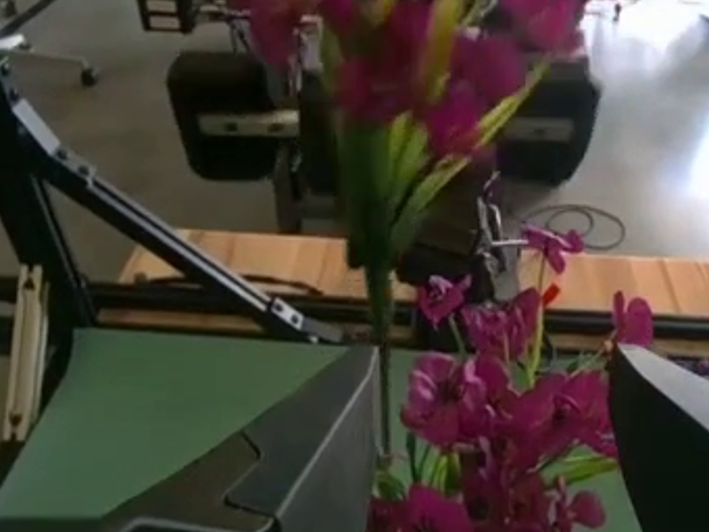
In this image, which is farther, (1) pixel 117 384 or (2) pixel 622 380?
(1) pixel 117 384

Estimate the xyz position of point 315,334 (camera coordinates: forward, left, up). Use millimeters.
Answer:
(679, 35, -67)

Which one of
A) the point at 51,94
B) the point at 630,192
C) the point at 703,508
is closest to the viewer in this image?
the point at 703,508

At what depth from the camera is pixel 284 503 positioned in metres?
0.062

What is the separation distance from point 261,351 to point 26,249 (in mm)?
229

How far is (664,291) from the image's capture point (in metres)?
0.730

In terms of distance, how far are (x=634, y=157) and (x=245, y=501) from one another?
2663mm

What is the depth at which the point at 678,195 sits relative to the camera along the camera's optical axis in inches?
89.42

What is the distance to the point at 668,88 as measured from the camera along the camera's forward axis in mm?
2867

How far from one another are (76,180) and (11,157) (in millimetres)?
52

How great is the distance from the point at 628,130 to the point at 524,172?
255.8cm

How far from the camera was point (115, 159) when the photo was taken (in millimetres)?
2543

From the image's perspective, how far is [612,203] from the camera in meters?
2.246

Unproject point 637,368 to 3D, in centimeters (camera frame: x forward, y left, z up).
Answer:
(9.0, -3.9, -1.4)

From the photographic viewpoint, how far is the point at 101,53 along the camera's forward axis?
126.84 inches

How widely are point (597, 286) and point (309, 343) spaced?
32.6 centimetres

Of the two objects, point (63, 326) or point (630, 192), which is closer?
point (63, 326)

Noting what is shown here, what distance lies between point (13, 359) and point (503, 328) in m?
0.520

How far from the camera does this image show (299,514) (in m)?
0.066

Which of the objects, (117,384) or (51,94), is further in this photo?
(51,94)

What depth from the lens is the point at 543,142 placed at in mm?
298

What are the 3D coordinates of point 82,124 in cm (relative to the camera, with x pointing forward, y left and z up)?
(274.5, 102.4, 54.3)

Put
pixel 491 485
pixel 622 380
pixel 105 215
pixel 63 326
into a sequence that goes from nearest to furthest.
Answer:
pixel 622 380
pixel 491 485
pixel 105 215
pixel 63 326
